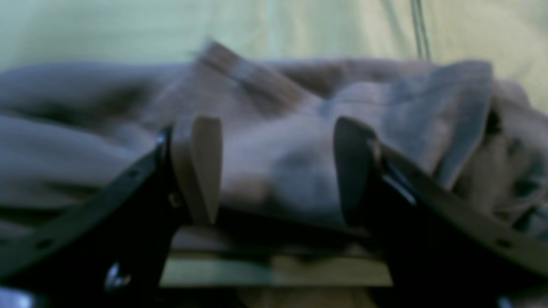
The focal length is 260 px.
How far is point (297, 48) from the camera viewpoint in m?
0.21

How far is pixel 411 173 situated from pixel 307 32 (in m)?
0.18

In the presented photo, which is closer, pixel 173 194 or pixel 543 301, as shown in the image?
pixel 543 301

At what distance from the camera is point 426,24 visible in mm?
209

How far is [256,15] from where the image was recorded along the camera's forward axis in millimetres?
226

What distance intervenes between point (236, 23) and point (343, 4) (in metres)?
0.09

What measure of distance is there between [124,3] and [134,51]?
0.202 ft

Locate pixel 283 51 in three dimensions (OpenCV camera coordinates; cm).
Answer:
(0.8, -8.4, 21.1)

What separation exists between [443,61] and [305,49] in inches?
4.21

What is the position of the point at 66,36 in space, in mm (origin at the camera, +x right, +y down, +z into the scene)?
(-185, -105, 230)

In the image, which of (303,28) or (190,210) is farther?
(303,28)

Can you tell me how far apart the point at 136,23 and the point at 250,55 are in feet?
0.37

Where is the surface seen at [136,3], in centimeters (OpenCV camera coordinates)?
(-12.8, -14.0, 24.0)

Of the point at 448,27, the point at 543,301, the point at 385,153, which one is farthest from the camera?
the point at 448,27

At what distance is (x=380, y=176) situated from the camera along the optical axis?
79 millimetres

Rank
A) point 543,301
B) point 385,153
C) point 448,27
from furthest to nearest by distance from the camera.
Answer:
point 448,27, point 385,153, point 543,301

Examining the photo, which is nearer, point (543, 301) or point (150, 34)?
point (543, 301)

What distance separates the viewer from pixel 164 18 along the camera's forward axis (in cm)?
23.1

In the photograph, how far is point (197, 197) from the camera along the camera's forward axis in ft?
0.28

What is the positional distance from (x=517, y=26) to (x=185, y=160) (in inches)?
10.73

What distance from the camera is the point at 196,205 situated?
8.7 cm

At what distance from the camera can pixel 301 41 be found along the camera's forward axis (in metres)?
0.21

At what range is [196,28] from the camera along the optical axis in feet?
0.74
